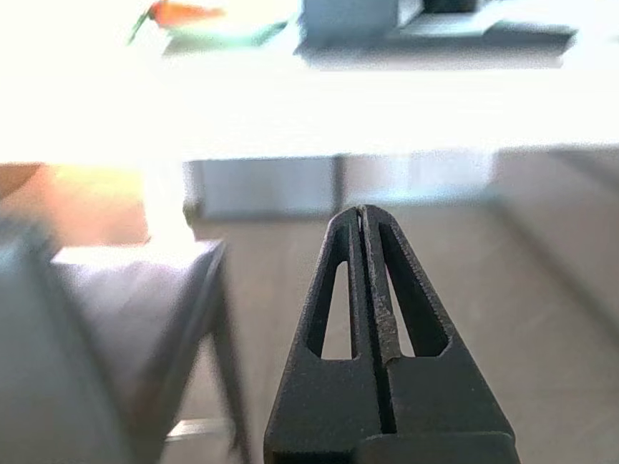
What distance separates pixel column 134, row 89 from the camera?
Roughly 26.0 centimetres from the viewpoint.
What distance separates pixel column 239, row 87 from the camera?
Roughly 26.3 centimetres from the viewpoint.
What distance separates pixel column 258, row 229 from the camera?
Roughly 208.9 centimetres from the viewpoint.
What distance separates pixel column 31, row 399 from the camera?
Roughly 28.2 centimetres from the viewpoint.
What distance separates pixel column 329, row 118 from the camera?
Roughly 26.5 centimetres from the viewpoint.
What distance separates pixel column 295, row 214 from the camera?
Roughly 218.4 centimetres from the viewpoint.
